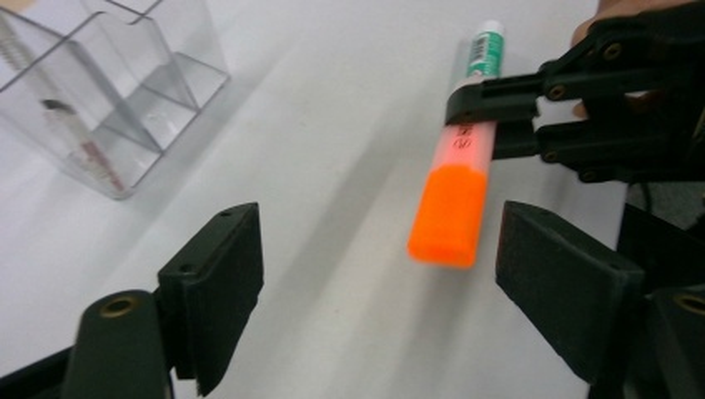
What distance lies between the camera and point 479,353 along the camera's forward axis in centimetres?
20.6

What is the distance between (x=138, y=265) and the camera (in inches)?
8.67

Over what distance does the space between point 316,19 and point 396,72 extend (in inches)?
3.61

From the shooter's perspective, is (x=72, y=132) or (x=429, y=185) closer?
(x=429, y=185)

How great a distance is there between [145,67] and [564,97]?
0.217 metres

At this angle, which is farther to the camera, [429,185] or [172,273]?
[429,185]

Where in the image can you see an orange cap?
[449,210]

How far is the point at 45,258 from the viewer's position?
0.720ft

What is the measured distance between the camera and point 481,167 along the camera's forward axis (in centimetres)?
15.1

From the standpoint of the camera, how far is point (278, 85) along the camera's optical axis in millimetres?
286

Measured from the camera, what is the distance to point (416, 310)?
8.48 inches

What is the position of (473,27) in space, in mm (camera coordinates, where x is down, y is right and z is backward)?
(-156, 109, -324)

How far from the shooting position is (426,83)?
0.961 feet

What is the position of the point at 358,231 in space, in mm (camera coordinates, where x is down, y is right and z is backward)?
(21, 4, -235)

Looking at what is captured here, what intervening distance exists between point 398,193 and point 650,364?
19.1 cm

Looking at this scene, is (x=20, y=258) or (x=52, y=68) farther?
(x=20, y=258)

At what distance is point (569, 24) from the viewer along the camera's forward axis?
0.332 metres

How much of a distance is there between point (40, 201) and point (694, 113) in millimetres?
356
